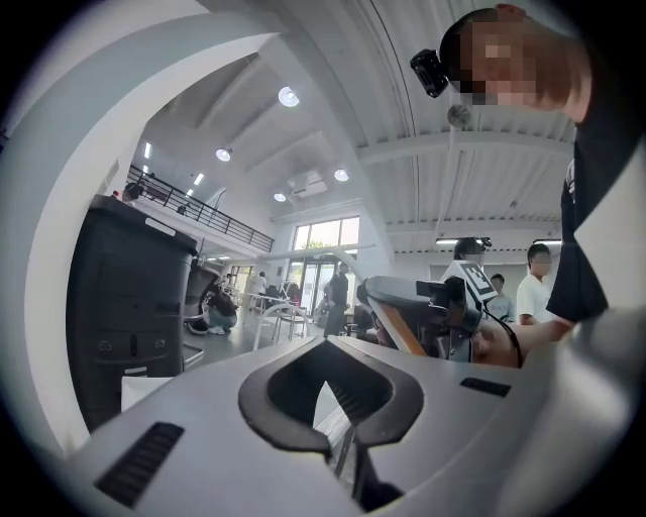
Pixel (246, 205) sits 231.5 inches from the camera.
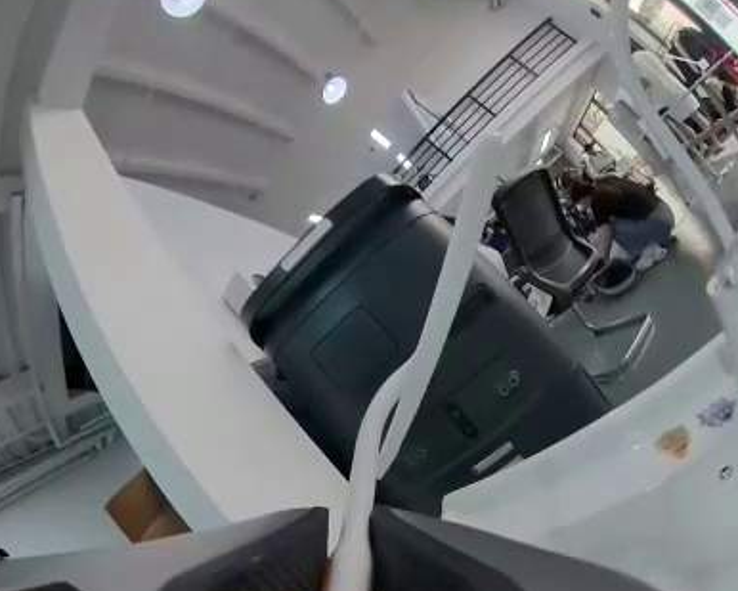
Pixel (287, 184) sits 243.6 inches from the camera.
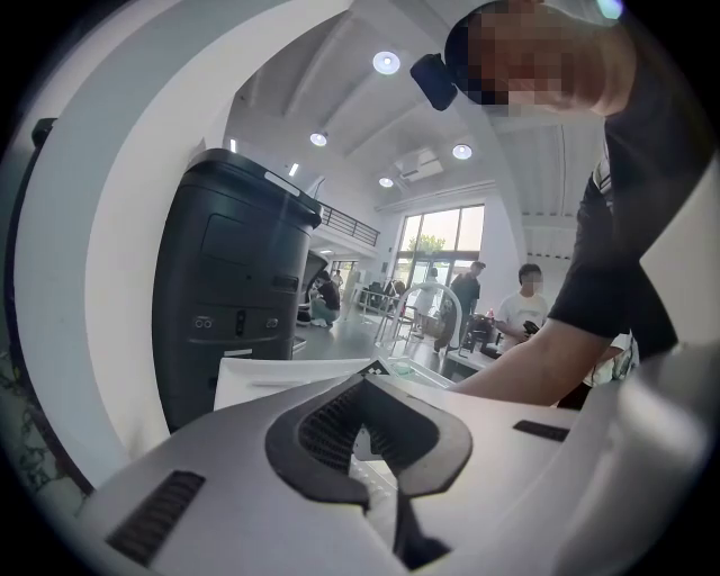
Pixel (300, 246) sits 25.0 inches from the camera.
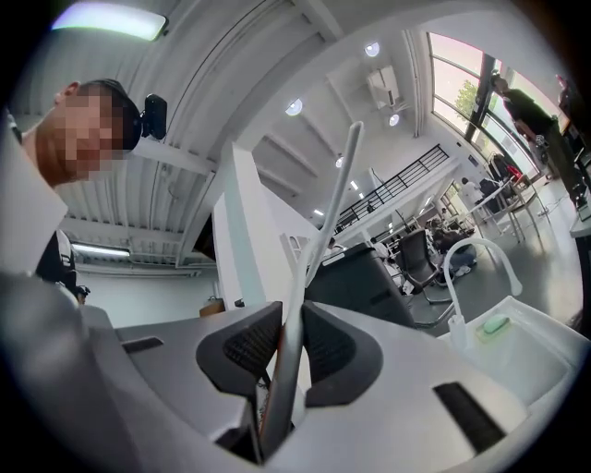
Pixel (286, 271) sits 31.5 inches from the camera.
